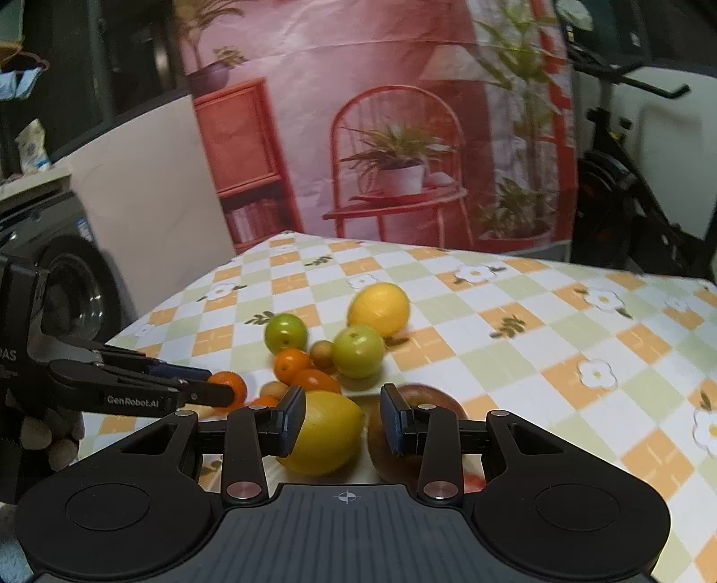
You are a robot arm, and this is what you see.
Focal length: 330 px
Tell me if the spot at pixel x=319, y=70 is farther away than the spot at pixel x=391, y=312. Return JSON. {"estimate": true}
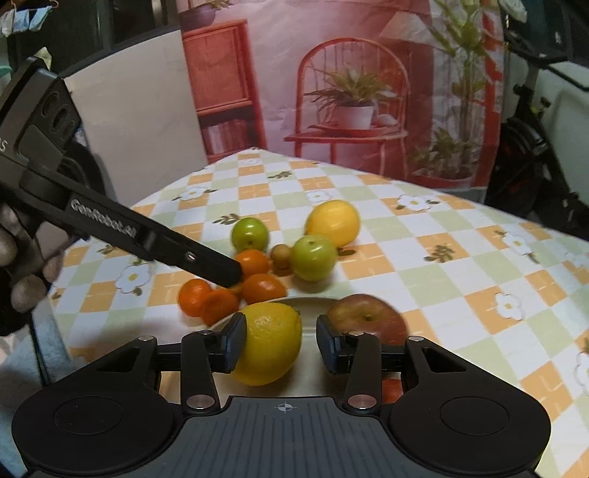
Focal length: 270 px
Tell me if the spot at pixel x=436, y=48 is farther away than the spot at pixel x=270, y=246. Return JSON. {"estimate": true}
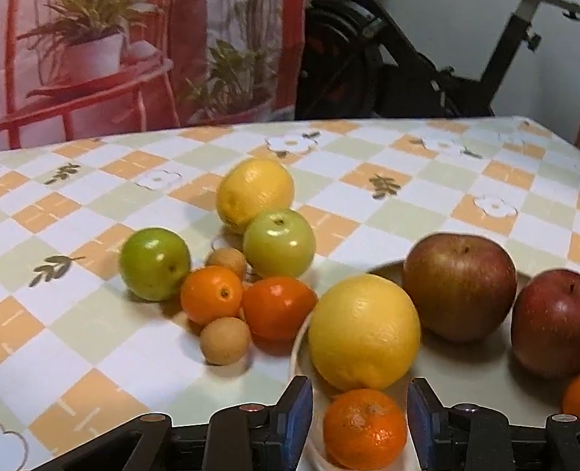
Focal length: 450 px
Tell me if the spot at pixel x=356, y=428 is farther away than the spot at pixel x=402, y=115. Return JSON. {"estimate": false}
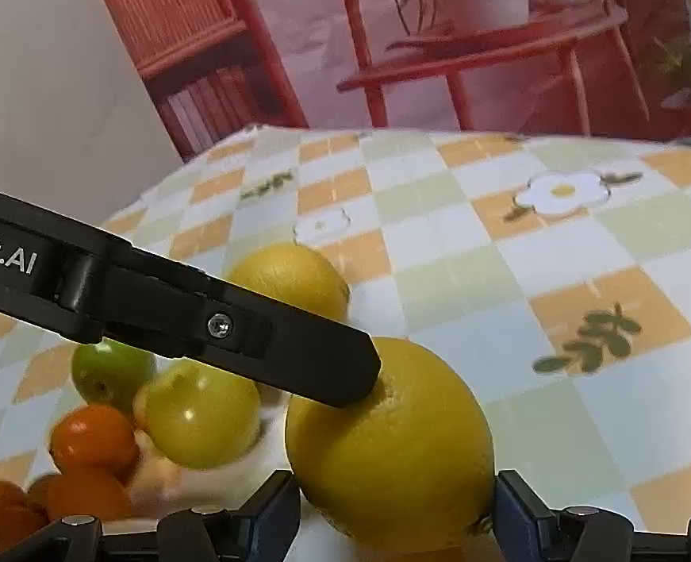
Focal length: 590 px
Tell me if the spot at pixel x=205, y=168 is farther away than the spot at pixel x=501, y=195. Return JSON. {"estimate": true}
